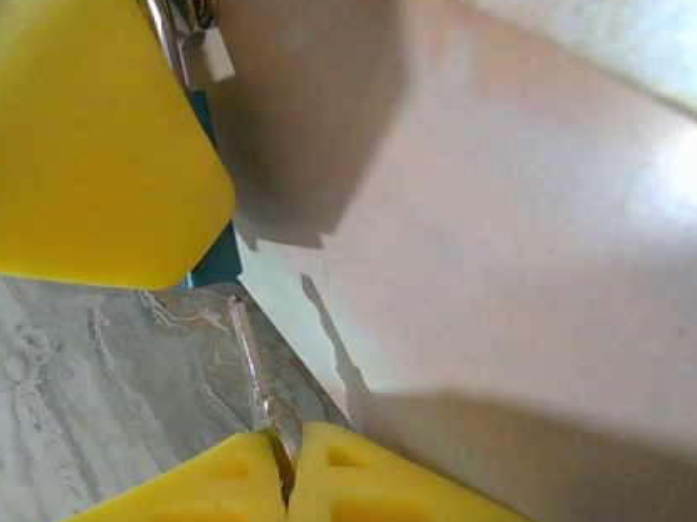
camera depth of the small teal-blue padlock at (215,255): 8.4 centimeters.
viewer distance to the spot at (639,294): 5.2 centimeters.
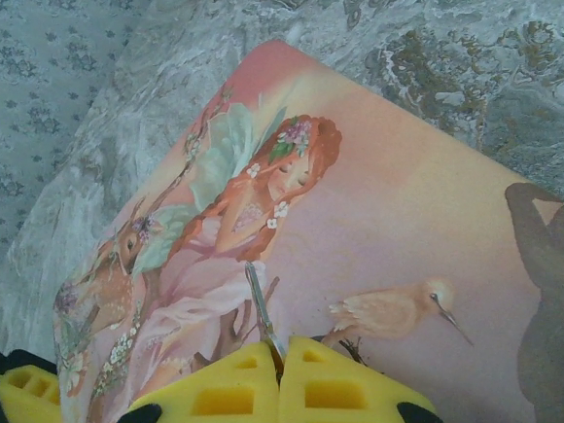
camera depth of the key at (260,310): 11.1 centimeters.
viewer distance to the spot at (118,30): 61.4 centimeters.
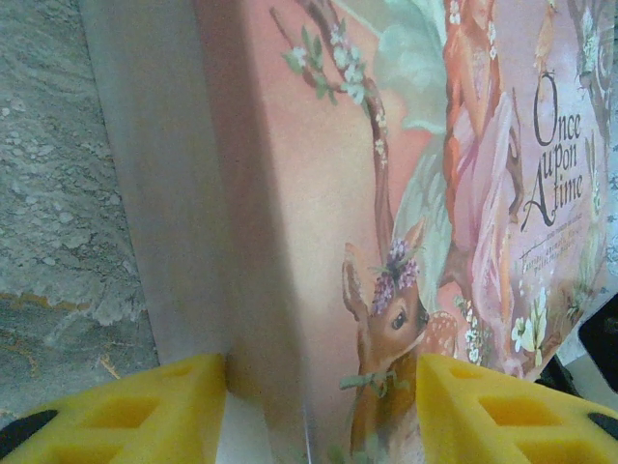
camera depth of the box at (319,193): 6.7 centimeters.
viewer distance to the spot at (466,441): 6.3 centimeters.
